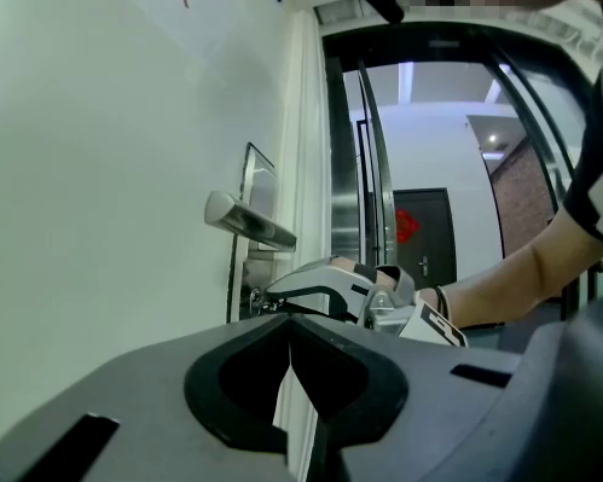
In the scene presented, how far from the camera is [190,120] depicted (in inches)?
5.09

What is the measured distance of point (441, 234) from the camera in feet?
12.048

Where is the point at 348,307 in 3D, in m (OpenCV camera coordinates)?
(0.044, 0.061, 0.164)

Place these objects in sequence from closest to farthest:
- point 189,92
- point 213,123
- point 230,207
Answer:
point 230,207 < point 189,92 < point 213,123

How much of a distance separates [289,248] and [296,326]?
9.3 cm

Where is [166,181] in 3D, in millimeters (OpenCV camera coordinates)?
(-107, -46, 117)

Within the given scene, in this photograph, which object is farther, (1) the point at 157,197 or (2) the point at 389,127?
(2) the point at 389,127

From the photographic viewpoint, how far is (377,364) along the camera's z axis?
6.0cm

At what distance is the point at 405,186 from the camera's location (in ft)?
12.829

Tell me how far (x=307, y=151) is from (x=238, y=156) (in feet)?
0.556

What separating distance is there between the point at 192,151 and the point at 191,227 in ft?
0.233

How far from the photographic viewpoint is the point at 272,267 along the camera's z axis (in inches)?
10.12

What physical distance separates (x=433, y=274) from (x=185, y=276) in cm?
469.9

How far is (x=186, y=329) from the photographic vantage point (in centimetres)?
13.5

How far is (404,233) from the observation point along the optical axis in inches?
154.55

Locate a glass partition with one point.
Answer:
(374, 197)

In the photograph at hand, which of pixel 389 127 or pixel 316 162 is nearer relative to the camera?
pixel 316 162

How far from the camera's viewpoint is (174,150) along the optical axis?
4.74 inches
